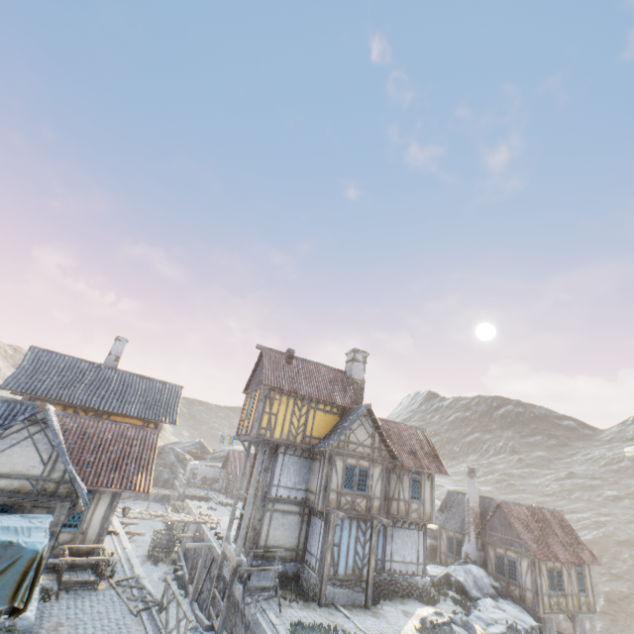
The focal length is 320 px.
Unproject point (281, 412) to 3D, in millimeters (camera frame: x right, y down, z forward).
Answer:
(-2168, 5895, 19547)

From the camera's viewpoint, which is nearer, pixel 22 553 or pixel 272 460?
pixel 22 553

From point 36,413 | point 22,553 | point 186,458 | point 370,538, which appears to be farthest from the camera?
point 186,458

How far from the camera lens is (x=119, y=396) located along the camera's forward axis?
22125 millimetres

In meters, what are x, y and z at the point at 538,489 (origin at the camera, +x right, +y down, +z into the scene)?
(50.46, 39.40, 72.25)

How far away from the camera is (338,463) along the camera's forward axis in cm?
1830

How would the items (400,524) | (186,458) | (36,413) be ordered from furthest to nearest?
(186,458) → (400,524) → (36,413)

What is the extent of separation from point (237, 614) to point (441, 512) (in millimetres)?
21663

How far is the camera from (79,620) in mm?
10844

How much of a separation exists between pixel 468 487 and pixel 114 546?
25.8m

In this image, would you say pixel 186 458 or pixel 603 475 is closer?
pixel 186 458

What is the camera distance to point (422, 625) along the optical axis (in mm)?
15367

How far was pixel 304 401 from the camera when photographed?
2031cm

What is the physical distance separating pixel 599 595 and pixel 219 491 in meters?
50.1

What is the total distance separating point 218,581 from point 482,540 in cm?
1987

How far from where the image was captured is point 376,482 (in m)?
18.8

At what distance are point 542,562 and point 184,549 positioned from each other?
28.1 m

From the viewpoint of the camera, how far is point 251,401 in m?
20.9

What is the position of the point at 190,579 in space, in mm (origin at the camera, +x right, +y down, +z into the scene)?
(-8909, 18481, 22359)

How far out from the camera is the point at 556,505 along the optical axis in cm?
6266

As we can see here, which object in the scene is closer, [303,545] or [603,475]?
[303,545]

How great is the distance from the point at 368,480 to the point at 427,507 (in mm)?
5480

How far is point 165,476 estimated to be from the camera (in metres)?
51.6
